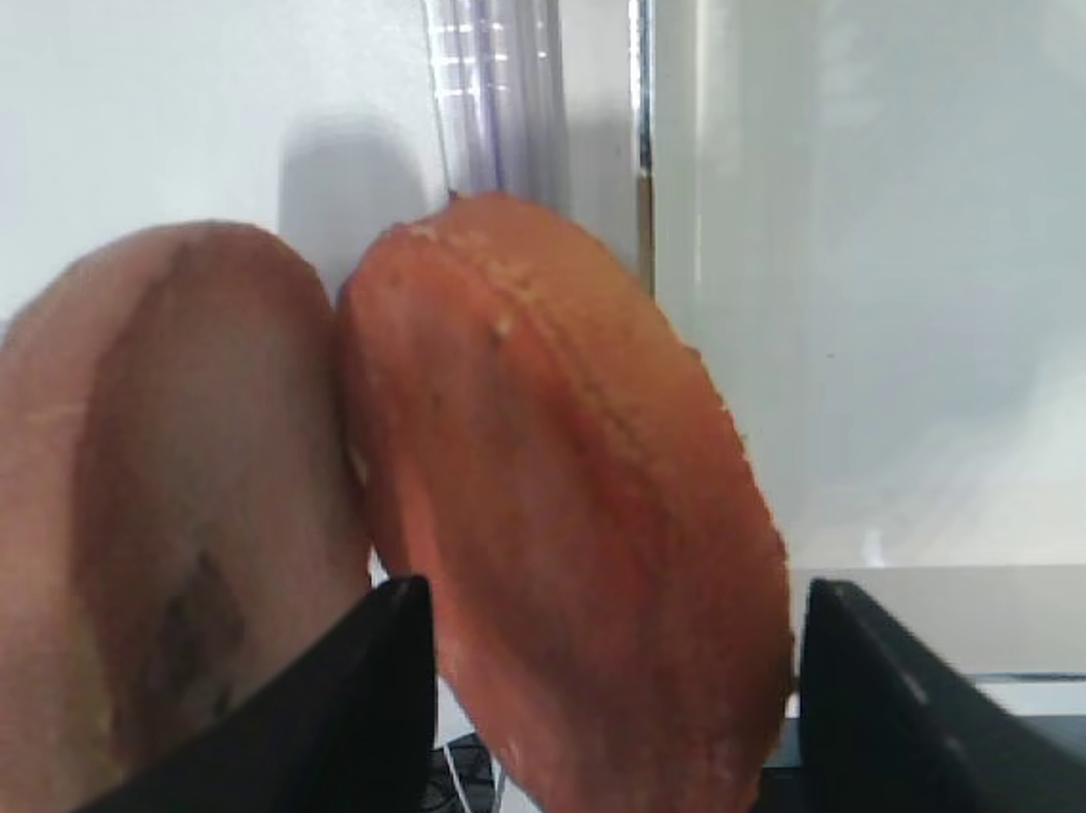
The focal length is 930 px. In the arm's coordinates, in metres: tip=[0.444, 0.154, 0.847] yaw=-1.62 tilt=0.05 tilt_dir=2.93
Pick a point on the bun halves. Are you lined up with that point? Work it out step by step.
Bun halves: pixel (553, 556)
Going straight down, the gripper lands at: (619, 616)
Error right in the picture ≈ -0.009 m
Error up in the picture ≈ 0.011 m
Picture right, in the arm's axes = (cos(yaw), sin(yaw)) = (cos(-1.62), sin(-1.62)) = (-0.049, -0.999)
Picture up, in the arm's axes = (-sin(yaw), cos(yaw)) = (0.999, -0.049)
Move = error right * picture right + error up * picture up = -0.009 * (-0.049, -0.999) + 0.011 * (0.999, -0.049) = (0.011, 0.008) m
New position = tip + move = (0.444, 0.154) + (0.011, 0.008) = (0.455, 0.162) m
Length of the move = sqrt(0.011^2 + 0.008^2) = 0.014 m
Lined up (within 0.02 m)? 0.014 < 0.02, so yes
